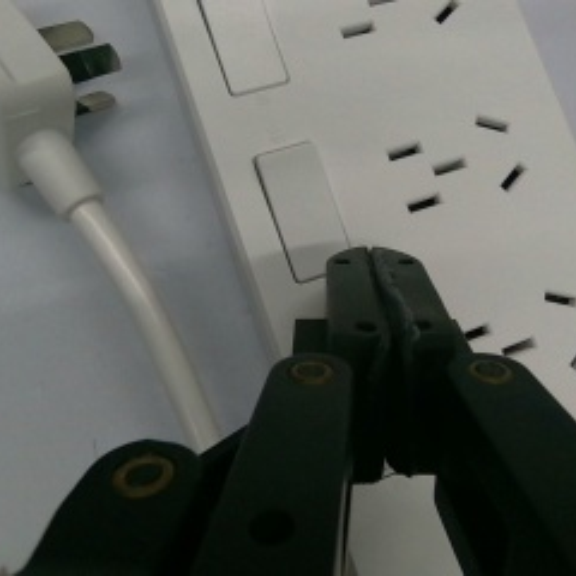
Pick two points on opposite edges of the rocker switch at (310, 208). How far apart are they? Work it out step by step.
Actual size ~ 1.3 cm
Opposite edges: (274, 221), (331, 202)
Size in the image = sqrt((331 - 274)**2 + (221 - 202)**2) = 60 px
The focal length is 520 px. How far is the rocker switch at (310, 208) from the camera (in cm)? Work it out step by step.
Depth = focal length * actual size / size in the image = 520 * 1.3 / 60 = 11.3 cm
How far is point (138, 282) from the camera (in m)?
0.109
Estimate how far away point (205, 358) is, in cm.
13.0
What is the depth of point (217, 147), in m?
0.113
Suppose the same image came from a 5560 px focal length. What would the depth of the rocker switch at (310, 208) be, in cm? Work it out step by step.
Depth = focal length * actual size / size in the image = 5560 * 1.3 / 60 = 120.5 cm
